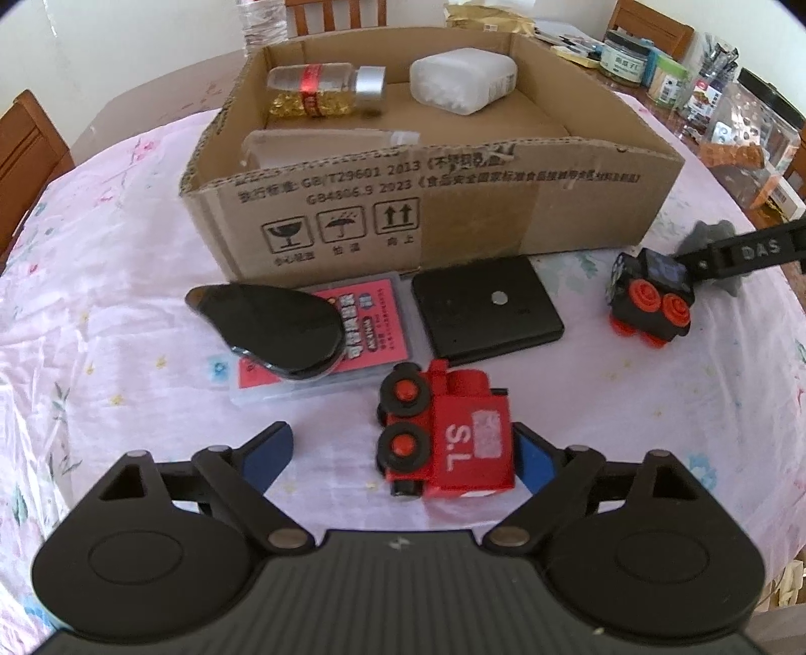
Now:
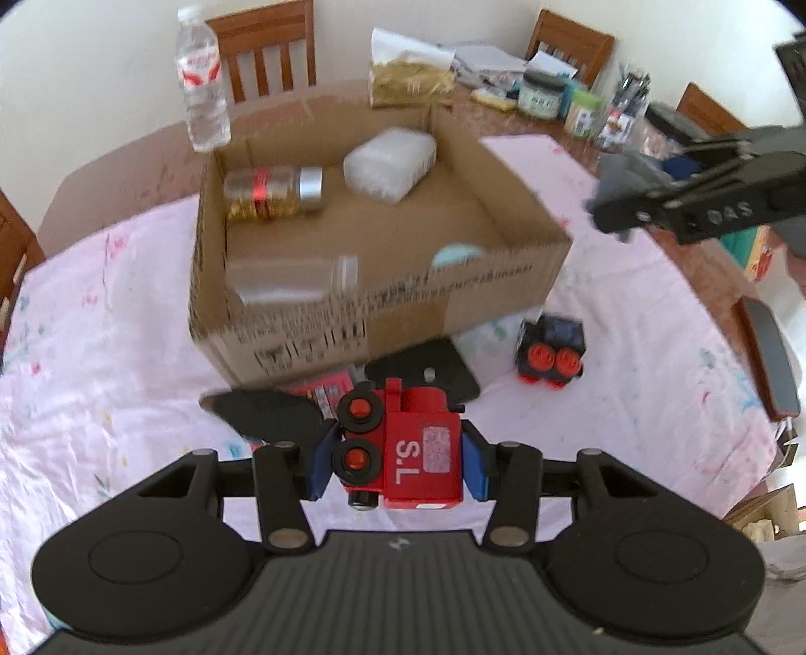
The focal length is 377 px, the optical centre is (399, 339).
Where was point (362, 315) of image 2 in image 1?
[419, 188]
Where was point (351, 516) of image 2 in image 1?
[362, 480]
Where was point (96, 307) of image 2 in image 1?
[109, 205]
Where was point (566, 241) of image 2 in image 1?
[677, 159]
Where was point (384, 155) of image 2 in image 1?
[458, 62]
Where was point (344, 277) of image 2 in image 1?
[399, 142]
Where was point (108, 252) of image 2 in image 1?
[135, 154]
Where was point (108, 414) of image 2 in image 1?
[87, 314]
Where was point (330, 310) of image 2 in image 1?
[374, 169]
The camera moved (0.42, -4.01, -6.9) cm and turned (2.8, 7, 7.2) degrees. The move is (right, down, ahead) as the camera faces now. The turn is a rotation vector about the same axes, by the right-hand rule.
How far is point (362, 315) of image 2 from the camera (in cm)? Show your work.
Same point in image 1: (419, 188)
Lens distortion: too large to triangulate
Depth ≈ 21.8 cm
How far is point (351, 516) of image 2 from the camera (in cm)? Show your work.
Same point in image 1: (362, 480)
Lens distortion: too large to triangulate
Depth ≈ 21.0 cm
